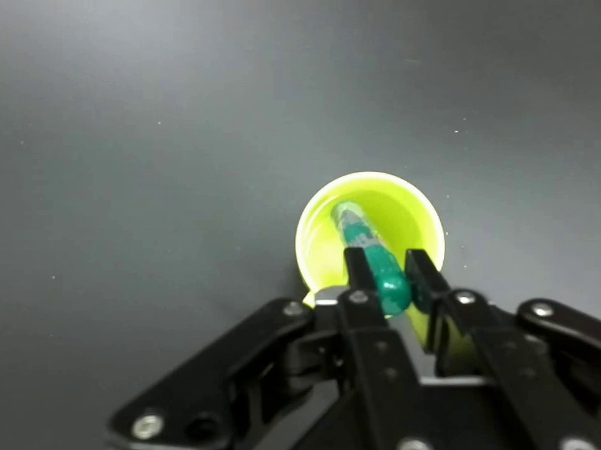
the depth at point <295, 41>? Answer: 38.8 cm
Which has more distance from the camera: point <213, 404> or point <141, 319>? Answer: point <141, 319>
Say the depth of point <436, 62>. Answer: 38.5 cm
Work out how far point <62, 111> is from the camera's viewpoint. Answer: 37.7 cm
Is point <106, 265> nearer to the camera than point <371, 334>, or the other way round? Answer: point <371, 334>
